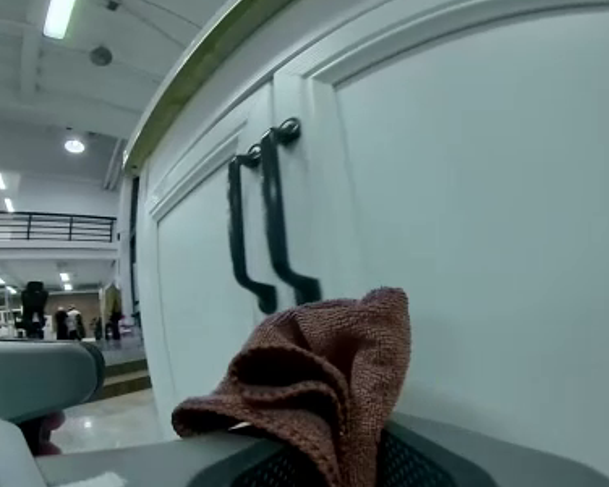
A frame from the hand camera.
(1) What's the range from the camera to pixel (259,427)?
Solution: About 2.5 inches.
(2) How far back from the lens is pixel (248,173)?
Solution: I'd estimate 7.5 inches.
(3) camera-to-pixel (153,269) minus camera-to-pixel (235,415)?
Solution: by 9.9 inches
(4) What's the spatial distance between pixel (259,427) and pixel (331,261)?
Solution: 3.3 inches
(5) What depth does the camera see pixel (459,389) at?
Solution: Looks like 3.1 inches.
